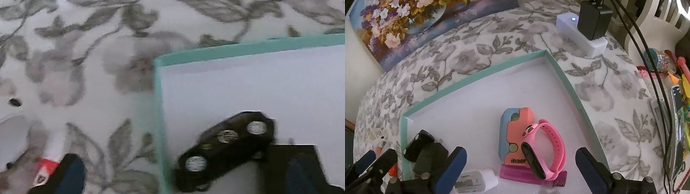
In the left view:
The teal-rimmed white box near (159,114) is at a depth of 18.3 cm.
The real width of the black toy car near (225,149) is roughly 3.1 cm.
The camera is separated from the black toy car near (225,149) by 16.7 cm.
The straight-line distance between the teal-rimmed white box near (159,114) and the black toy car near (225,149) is 4.8 cm.
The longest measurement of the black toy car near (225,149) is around 7.2 cm.
